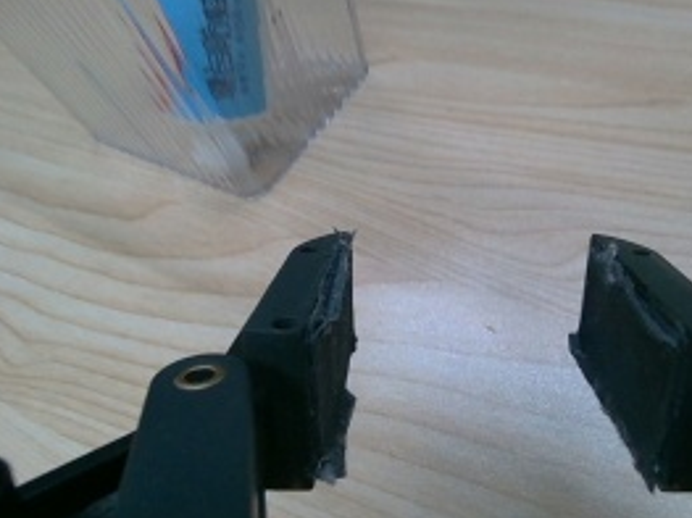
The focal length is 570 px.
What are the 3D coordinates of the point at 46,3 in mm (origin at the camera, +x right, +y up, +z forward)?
(-83, 72, 173)

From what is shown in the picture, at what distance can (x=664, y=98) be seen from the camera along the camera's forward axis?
18.8 centimetres

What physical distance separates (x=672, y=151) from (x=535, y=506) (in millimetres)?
121

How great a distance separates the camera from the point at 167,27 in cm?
15.7

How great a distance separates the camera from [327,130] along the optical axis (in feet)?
0.74

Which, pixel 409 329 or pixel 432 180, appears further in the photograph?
pixel 432 180

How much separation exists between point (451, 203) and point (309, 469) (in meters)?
0.12

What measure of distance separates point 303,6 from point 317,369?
0.15 metres

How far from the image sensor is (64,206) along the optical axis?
241mm

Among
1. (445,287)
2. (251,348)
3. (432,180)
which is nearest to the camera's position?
(251,348)

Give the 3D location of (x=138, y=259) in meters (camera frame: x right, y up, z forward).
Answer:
(-0.072, 0.000, 0.214)

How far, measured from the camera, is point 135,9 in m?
0.15

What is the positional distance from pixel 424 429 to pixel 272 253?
8.1 centimetres

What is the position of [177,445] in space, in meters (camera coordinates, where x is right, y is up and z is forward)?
(-0.017, -0.019, 0.061)

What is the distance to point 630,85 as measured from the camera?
0.644ft

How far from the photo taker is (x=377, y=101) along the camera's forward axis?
0.23 m

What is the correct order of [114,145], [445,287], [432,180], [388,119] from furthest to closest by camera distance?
[114,145] > [388,119] > [432,180] > [445,287]

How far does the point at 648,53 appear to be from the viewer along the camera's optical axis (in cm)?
20.3

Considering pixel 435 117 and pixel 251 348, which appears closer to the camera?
pixel 251 348

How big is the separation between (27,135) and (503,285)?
22.8 cm

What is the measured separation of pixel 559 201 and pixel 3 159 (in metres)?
0.24

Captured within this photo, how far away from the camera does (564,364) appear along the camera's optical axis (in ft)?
0.48

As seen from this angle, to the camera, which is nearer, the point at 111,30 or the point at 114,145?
the point at 111,30
